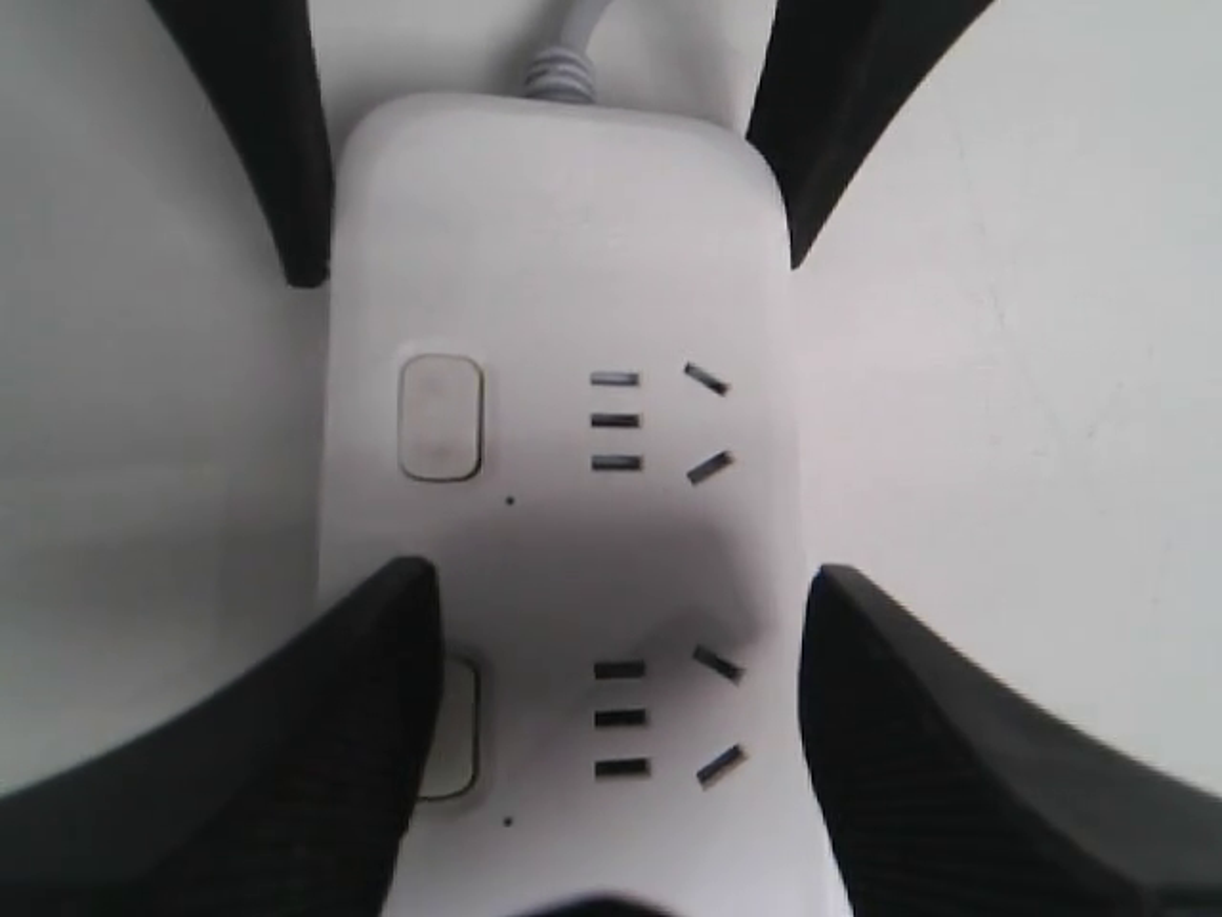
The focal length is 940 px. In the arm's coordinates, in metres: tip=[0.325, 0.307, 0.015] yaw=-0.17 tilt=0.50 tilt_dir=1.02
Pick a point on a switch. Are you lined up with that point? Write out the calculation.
Switch: at (440, 386)
Spot straight below the gripper: (604, 672)
Gap right in the image ≈ -0.024 m
Gap up in the image ≈ 0.039 m
Image right, in the arm's axes = (cos(yaw), sin(yaw)) = (cos(-0.17), sin(-0.17)) = (0.986, -0.169)
Image up, in the arm's axes = (-sin(yaw), cos(yaw)) = (0.169, 0.986)
Move = gap right * image right + gap up * image up = -0.024 * (0.986, -0.169) + 0.039 * (0.169, 0.986) = (-0.017, 0.043) m
Goal = tip + move = (0.325, 0.307) + (-0.017, 0.043) = (0.308, 0.350) m
Length of the move = sqrt((-0.017)^2 + 0.043^2) = 0.046 m
Lined up (within 0.02 m)? 0.046 >= 0.02, so no
